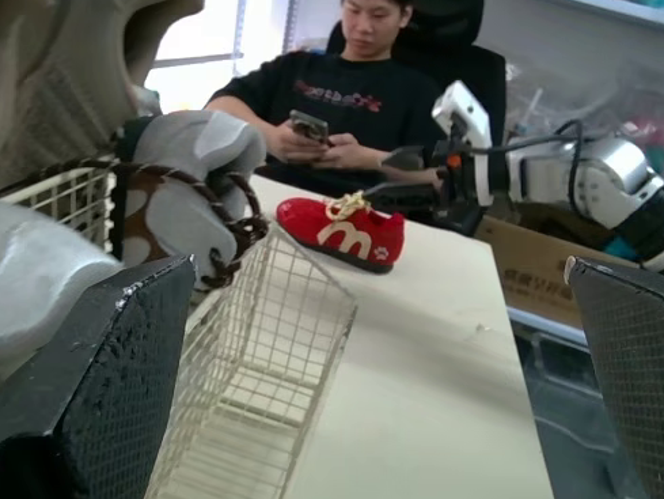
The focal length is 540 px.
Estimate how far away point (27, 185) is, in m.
0.235
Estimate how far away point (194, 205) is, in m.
0.240
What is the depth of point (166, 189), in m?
0.237
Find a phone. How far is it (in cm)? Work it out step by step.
Location: (314, 129)
Endpoints: (292, 120), (327, 134)
Apparent size = sqrt((327 - 292)**2 + (134 - 120)**2) = 38 px
True size ~ 7.5 cm
Depth = focal length * true size / apparent size = 540 * 7.5 / 38 = 106.6 cm
